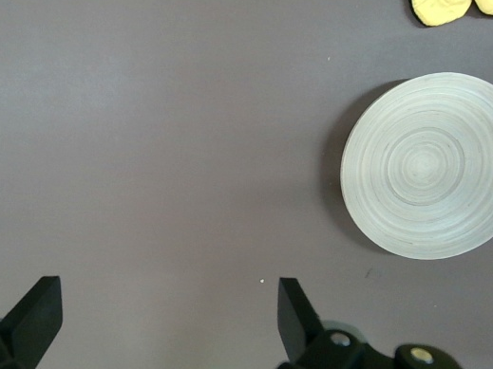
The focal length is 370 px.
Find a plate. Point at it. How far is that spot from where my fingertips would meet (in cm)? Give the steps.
Where the fingertips would meet: at (169, 299), depth ≈ 16.4 cm
Plate: at (416, 173), depth ≈ 60.1 cm
Ahead = object depth − fingertip depth = 60.1 − 16.4 = 43.7 cm
Right of the fingertips ≈ 37.8 cm
Down from the fingertips ≈ -4.2 cm
Distance = √(ahead² + right² + down²) = √(43.7² + 37.8² + (-4.2)²) = 57.9 cm
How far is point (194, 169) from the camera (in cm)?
61.7
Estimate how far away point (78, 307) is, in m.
0.655
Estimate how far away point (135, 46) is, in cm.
58.9
